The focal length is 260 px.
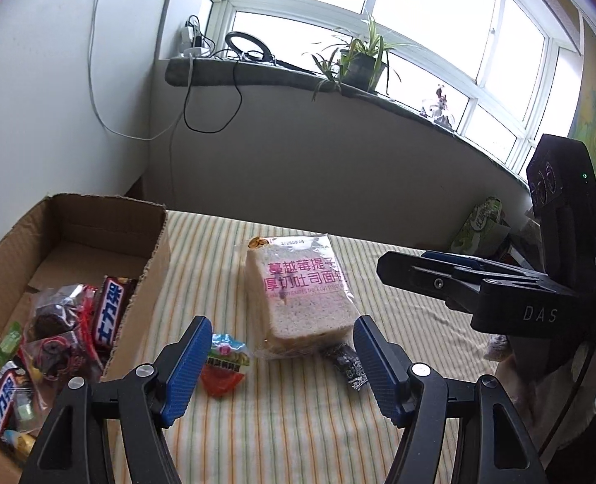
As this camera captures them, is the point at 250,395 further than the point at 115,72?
No

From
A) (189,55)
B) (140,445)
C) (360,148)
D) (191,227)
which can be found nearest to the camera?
(140,445)

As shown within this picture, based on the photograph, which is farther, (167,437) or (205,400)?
(205,400)

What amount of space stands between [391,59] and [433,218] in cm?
97.6

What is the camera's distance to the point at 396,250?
365mm

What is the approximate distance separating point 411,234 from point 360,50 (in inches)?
24.94

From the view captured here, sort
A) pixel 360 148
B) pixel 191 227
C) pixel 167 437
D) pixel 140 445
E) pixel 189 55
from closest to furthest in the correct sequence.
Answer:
pixel 140 445 → pixel 167 437 → pixel 191 227 → pixel 189 55 → pixel 360 148

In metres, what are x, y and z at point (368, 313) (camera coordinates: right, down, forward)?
(0.076, 0.075, 0.256)

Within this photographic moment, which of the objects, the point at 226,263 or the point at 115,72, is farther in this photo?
the point at 115,72

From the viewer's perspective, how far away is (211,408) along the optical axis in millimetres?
144

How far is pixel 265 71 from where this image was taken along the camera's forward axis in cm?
51.1

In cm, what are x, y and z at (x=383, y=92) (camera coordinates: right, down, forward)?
(23.5, -40.4, 57.9)

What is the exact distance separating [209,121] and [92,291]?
0.532 meters

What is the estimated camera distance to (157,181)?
64.2cm

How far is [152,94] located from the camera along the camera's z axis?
0.492 metres

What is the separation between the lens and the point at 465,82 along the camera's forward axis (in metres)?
1.131

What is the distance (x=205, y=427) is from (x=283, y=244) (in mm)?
172

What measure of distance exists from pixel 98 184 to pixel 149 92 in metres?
0.292

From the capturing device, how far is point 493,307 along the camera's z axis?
0.070 metres

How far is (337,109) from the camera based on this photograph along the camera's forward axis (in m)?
0.583

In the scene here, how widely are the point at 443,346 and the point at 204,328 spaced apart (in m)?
0.267

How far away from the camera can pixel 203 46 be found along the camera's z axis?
530mm

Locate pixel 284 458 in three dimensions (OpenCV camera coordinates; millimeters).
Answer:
(-7, 147, 127)
